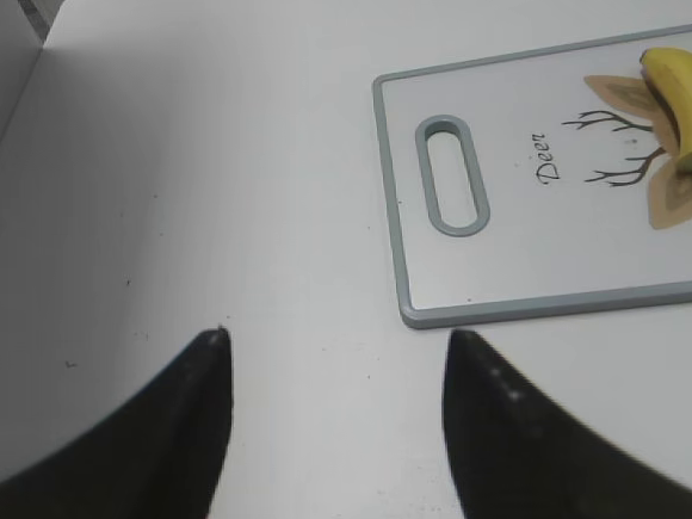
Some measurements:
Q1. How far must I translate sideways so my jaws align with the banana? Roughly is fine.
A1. 23 centimeters right, more or less.

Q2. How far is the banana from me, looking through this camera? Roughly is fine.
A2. The depth is 40 centimeters.

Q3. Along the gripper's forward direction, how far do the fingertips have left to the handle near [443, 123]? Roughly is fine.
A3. Close to 33 centimeters.

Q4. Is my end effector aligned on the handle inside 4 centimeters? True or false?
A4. False

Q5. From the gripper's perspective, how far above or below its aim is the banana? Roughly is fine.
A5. Around 3 centimeters up, I think.

